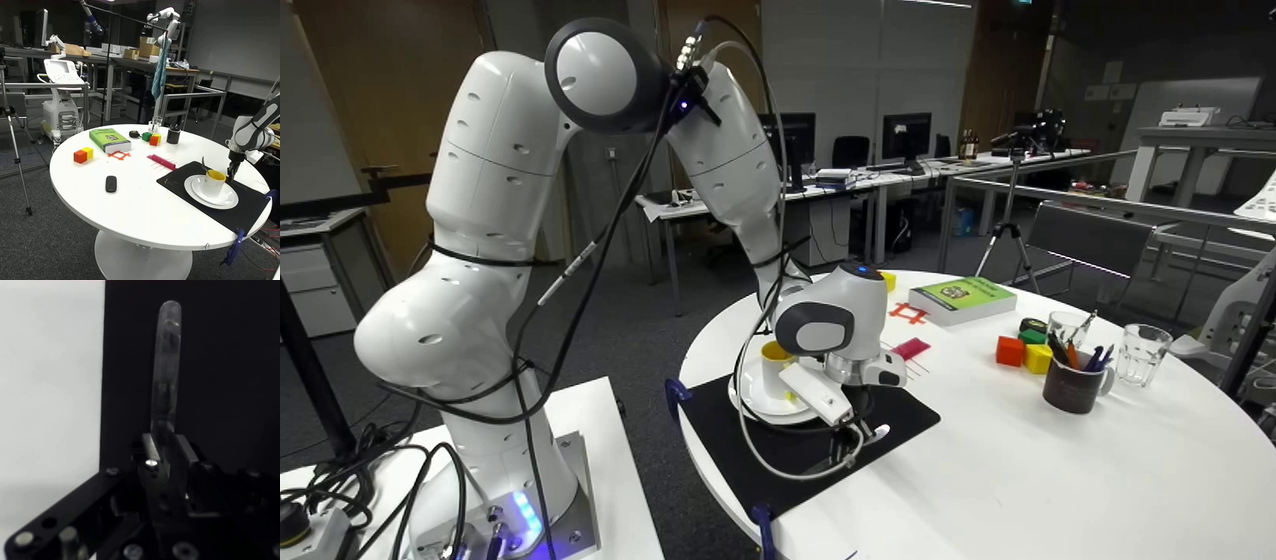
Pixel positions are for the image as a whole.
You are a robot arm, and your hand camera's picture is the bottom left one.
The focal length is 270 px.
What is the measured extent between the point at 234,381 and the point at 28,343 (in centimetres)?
12.5

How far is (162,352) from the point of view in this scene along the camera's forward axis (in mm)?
158

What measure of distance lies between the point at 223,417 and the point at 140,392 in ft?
0.181

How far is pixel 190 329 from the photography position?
0.515 ft

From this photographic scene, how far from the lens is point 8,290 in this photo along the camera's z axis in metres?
0.140

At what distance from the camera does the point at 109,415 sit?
16.6cm

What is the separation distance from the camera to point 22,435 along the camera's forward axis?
16.4 cm

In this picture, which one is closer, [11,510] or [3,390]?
[3,390]

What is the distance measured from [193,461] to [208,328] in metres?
0.078

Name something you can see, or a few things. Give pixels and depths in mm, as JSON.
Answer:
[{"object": "metal utensil", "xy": [166, 369], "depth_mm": 161}]

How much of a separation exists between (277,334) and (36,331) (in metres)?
0.139

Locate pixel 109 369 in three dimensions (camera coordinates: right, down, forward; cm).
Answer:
(-1.8, -3.1, 15.8)

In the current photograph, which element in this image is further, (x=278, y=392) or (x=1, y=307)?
(x=278, y=392)

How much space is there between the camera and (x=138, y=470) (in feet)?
0.410

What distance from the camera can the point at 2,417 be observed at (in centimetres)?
15.9

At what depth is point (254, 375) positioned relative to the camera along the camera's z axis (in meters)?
0.169

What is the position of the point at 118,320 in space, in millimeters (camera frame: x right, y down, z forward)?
(-13, -57, 151)
